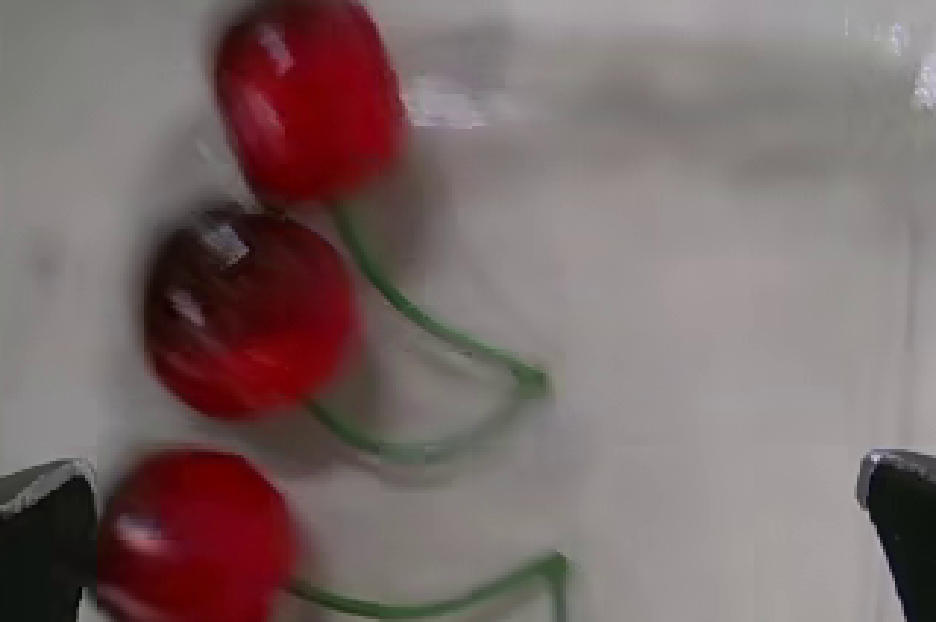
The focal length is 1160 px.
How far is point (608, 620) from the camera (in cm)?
17.3
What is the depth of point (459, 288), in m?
0.178
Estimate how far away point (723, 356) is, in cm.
17.2
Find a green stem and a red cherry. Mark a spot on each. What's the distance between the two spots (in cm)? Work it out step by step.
Green stem: at (550, 567), depth ≈ 17.4 cm
Red cherry: at (309, 98), depth ≈ 15.5 cm
Gap across the image ≈ 7.5 cm
Depth gap = 17.4 - 15.5 = 1.9 cm
Straight-line distance = √(gap across the image² + depth gap²) = √(7.5² + 1.9²) = 7.7 cm
